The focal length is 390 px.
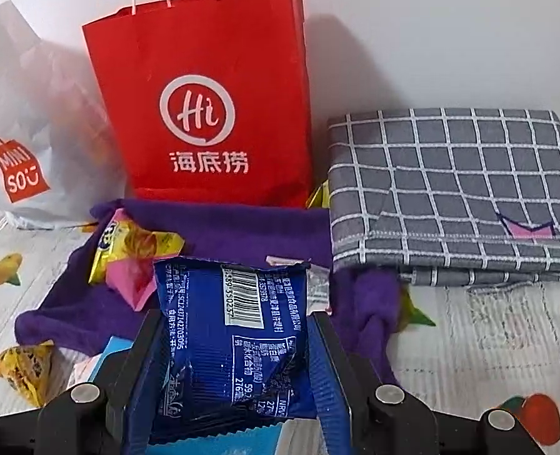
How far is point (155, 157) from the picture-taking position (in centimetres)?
43.0

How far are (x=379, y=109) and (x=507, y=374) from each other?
14.14 inches

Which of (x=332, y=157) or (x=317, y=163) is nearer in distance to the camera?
(x=332, y=157)

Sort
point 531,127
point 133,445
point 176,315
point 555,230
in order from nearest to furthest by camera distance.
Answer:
1. point 133,445
2. point 176,315
3. point 555,230
4. point 531,127

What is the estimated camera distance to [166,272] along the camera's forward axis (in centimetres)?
11.6

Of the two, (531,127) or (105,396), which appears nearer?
(105,396)

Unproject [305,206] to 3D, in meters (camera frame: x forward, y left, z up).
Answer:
(0.450, -0.030, 0.024)

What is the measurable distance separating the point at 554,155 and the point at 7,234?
79.1cm

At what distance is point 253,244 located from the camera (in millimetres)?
434

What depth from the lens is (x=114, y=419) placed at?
2.60 inches

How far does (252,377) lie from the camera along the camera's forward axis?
0.330 ft

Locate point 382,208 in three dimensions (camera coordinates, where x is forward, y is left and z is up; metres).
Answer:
(0.384, -0.105, 0.019)

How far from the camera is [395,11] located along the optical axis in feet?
1.335

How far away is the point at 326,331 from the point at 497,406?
267mm

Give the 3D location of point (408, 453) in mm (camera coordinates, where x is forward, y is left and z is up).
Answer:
(60, -25, -42)

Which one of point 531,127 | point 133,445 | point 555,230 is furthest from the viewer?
point 531,127

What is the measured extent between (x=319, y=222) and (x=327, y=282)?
0.080 m

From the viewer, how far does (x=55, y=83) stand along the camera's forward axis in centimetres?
38.4

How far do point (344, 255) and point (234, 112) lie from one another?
0.180 m

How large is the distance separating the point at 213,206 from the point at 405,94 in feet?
0.953

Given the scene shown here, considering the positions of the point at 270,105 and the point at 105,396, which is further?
the point at 270,105

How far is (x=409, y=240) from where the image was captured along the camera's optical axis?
0.356m

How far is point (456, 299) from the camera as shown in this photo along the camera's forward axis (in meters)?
0.360
